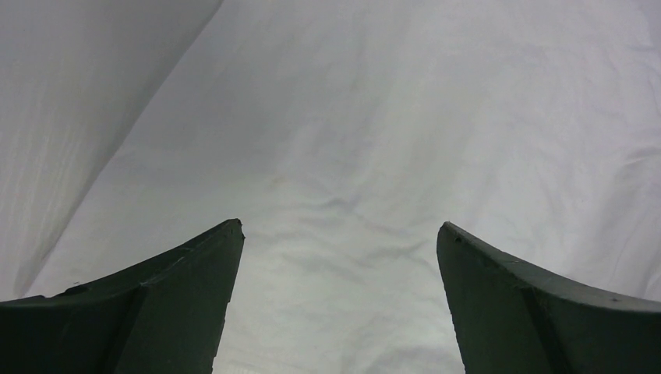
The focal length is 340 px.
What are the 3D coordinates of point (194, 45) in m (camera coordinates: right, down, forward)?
(-0.078, -0.077, 0.183)

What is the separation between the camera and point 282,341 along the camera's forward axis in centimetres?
25.3

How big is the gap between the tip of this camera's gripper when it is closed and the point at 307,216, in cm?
8.8

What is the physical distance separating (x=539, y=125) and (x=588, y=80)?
0.07 metres

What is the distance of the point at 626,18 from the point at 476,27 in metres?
0.18

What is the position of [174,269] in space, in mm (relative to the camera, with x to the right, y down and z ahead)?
(-44, 22, 92)

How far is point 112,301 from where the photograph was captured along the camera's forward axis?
0.218 ft

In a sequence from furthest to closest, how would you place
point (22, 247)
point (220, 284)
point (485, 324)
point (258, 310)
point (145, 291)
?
1. point (258, 310)
2. point (22, 247)
3. point (220, 284)
4. point (485, 324)
5. point (145, 291)

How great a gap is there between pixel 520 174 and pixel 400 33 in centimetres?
17.7

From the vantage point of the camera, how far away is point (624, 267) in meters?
0.44

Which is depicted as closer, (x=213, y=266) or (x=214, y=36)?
(x=213, y=266)

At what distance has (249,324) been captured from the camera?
0.783 ft

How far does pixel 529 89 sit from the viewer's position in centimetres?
28.9

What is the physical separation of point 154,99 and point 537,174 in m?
0.32

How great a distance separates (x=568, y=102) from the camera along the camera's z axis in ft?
1.02

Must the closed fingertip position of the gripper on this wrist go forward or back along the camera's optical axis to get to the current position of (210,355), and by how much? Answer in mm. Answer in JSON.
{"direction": "back", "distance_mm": 33}

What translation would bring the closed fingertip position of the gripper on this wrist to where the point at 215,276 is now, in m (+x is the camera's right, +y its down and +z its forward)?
(-0.043, 0.013, -0.030)

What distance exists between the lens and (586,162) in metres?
0.35

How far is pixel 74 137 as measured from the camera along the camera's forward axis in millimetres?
172

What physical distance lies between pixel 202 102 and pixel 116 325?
0.15 m

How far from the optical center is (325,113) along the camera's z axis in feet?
0.73

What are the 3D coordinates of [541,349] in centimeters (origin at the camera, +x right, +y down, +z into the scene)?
(4.4, 3.5, 7.1)

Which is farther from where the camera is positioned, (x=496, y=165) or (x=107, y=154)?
(x=496, y=165)

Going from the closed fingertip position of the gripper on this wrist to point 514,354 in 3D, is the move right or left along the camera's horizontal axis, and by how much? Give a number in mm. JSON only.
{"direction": "right", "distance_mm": 44}

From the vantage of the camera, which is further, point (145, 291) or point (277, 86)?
point (277, 86)

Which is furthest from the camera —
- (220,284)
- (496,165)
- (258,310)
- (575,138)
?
(575,138)

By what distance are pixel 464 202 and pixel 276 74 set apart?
0.19 m
